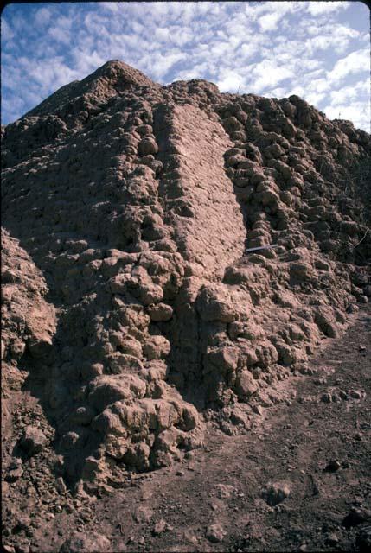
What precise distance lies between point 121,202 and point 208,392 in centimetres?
232

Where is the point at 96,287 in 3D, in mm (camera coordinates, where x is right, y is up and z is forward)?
(-867, -105, 4328)

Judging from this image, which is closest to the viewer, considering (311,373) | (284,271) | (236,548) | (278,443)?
(236,548)

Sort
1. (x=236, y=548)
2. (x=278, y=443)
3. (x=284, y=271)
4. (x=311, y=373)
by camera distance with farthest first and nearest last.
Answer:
(x=284, y=271) → (x=311, y=373) → (x=278, y=443) → (x=236, y=548)

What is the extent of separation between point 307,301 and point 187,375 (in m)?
2.06

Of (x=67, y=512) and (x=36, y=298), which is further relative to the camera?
(x=36, y=298)

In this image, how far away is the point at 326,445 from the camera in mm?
3783

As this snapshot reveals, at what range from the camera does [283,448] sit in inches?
149

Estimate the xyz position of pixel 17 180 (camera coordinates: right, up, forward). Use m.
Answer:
(-2.23, 1.28, 5.92)

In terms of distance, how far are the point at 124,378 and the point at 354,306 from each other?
11.6 ft

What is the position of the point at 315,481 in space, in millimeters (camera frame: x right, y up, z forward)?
(997, -1578, 3418)

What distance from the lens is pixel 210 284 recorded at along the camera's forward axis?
15.1 feet

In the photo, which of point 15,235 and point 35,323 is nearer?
point 35,323

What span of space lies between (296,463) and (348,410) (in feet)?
2.96

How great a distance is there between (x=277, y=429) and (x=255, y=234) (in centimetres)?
271

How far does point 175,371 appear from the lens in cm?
420

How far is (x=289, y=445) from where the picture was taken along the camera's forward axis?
380cm

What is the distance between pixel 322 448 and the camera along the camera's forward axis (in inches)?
148

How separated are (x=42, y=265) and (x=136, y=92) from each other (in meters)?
3.83

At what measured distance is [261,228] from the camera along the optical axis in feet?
19.6

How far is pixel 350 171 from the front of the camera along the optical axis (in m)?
7.91

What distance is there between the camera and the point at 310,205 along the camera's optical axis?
6797 millimetres

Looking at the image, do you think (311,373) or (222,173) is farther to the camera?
(222,173)
